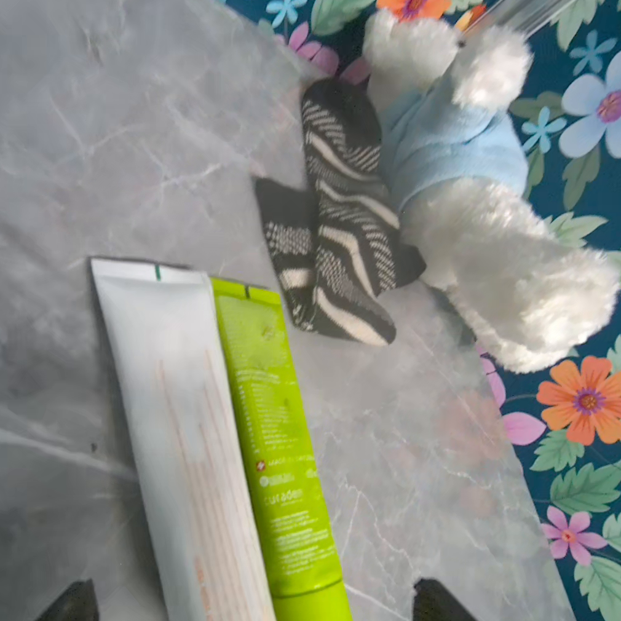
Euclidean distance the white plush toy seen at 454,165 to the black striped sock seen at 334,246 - 13.2 centimeters
